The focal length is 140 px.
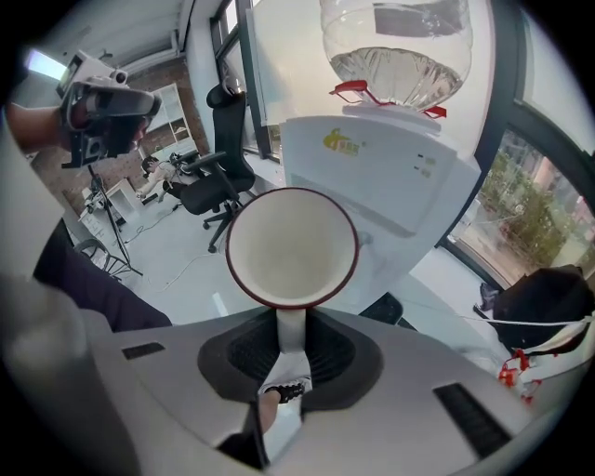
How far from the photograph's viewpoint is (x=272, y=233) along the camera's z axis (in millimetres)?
104

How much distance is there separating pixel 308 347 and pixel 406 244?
6.87 inches

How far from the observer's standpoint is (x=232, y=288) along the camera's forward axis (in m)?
0.902

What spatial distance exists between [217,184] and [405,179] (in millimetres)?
1058

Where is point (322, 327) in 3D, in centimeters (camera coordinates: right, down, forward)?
(1.6, 5.8, 7.9)

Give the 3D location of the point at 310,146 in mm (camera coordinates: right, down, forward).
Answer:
(21, -138, 195)

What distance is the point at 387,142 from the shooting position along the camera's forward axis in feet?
0.377

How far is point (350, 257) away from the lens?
0.094 m

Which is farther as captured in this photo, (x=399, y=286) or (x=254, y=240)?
(x=399, y=286)

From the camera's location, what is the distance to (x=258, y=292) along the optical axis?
8.5 cm

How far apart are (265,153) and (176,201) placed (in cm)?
179.2

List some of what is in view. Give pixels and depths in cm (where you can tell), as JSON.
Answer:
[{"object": "clear bottle", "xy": [401, 46]}, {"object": "dispenser", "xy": [371, 186], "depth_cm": 15.8}]

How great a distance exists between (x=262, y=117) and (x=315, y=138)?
1453 millimetres

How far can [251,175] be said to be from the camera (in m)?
0.960

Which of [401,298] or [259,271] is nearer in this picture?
[259,271]

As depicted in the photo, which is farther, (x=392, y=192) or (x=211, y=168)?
(x=211, y=168)

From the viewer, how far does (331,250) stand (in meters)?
0.100

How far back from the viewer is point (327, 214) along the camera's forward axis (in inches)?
4.09
